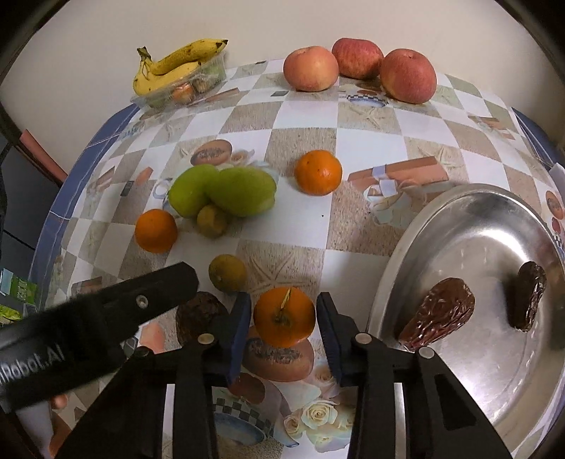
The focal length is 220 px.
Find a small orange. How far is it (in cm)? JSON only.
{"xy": [318, 171], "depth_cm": 14.5}
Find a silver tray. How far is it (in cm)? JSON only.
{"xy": [459, 233], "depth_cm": 12.5}
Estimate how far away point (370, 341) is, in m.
0.074
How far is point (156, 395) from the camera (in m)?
0.055
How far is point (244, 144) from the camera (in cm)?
20.8
